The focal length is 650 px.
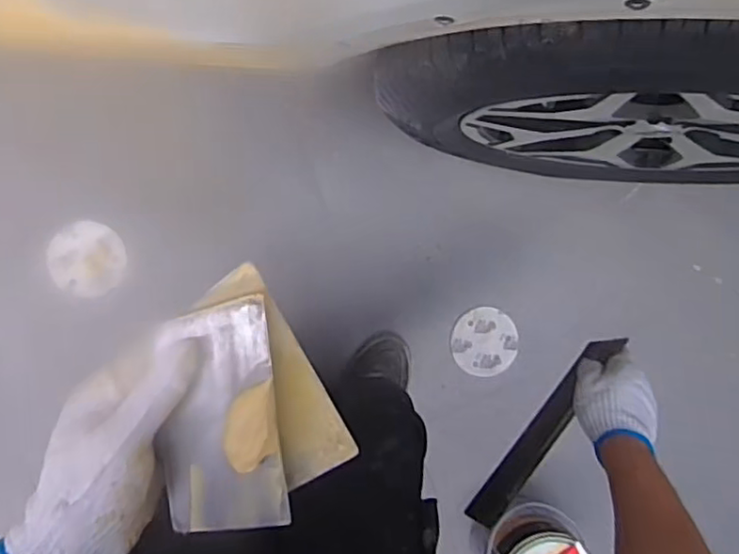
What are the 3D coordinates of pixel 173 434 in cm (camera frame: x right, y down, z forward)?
(-12.0, 9.6, 40.0)

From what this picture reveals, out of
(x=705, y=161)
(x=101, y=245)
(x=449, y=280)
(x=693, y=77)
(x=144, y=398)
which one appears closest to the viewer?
(x=144, y=398)

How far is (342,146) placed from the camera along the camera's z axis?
110.4 centimetres

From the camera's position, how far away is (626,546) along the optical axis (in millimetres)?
557

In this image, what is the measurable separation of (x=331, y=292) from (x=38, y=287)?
1.620ft

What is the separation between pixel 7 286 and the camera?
107.2 centimetres

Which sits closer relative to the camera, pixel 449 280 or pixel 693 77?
pixel 693 77

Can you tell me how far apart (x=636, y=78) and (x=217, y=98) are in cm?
68.9

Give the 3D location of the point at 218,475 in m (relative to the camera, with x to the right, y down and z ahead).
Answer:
(-0.091, 0.120, 0.396)

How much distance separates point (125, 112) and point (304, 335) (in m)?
0.48

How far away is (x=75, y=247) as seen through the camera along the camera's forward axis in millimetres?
1032

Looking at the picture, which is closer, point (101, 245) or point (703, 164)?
point (703, 164)

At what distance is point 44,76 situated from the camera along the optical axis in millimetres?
1009

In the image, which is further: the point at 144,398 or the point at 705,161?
the point at 705,161

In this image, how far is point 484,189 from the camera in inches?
44.52

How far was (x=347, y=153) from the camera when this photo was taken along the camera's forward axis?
110.7 centimetres

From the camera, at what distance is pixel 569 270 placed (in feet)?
3.85

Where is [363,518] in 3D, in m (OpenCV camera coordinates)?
(-0.006, 0.219, 0.597)

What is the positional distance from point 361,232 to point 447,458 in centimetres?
42.6

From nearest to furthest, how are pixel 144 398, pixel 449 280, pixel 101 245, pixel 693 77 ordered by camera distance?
1. pixel 144 398
2. pixel 693 77
3. pixel 101 245
4. pixel 449 280

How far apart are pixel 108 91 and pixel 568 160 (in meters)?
0.73

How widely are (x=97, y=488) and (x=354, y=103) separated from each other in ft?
2.74

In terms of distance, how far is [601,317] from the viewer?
3.930 feet
